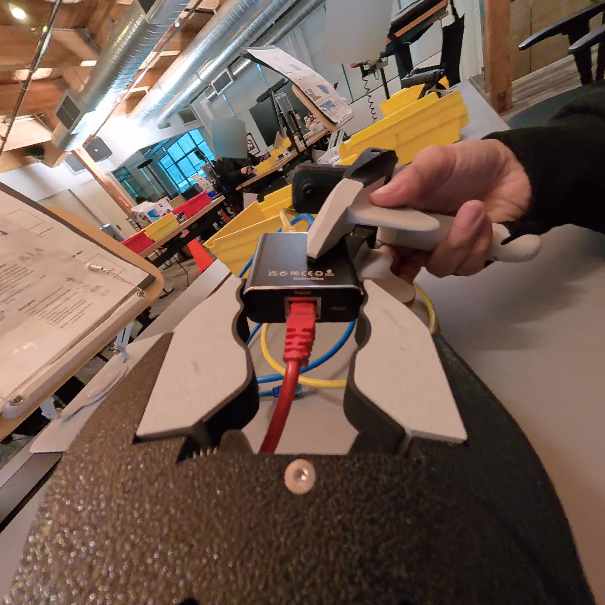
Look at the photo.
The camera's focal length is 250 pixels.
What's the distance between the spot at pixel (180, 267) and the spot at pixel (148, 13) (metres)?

Estimated: 3.212 metres.

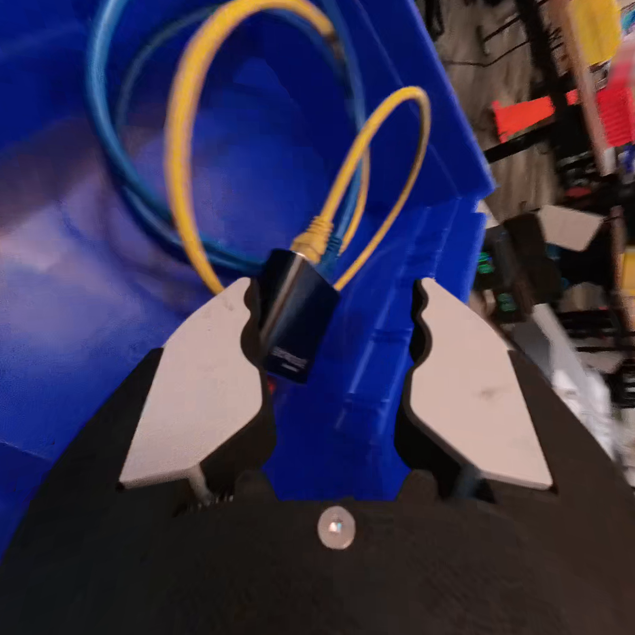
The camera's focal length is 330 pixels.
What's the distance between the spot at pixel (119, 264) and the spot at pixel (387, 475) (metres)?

Estimated: 0.162 metres.

